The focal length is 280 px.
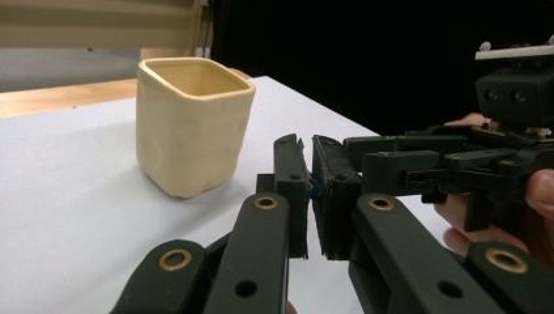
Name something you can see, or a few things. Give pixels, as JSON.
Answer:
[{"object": "blue handle", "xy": [316, 190]}]

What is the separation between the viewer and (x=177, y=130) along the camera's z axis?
22.9 centimetres

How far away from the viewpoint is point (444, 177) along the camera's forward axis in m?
0.15

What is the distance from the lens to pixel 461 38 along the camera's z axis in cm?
75.3

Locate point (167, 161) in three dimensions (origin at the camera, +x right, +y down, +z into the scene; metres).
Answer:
(-0.096, 0.004, 0.249)

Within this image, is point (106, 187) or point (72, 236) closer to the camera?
point (72, 236)

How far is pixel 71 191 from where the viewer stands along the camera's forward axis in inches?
9.84

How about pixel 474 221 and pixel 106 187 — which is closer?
pixel 474 221

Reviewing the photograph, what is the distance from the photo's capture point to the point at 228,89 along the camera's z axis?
0.937ft

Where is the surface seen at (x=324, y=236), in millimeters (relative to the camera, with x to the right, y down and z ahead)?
(15, 25, 89)

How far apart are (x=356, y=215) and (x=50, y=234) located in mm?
240

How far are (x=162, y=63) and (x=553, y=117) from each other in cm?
28.6

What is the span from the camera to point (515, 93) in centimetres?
16.6

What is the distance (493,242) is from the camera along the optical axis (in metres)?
0.06

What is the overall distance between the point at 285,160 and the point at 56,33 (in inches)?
63.99

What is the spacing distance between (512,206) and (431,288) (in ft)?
0.61

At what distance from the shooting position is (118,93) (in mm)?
451

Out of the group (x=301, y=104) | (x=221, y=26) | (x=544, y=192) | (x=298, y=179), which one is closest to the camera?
(x=298, y=179)
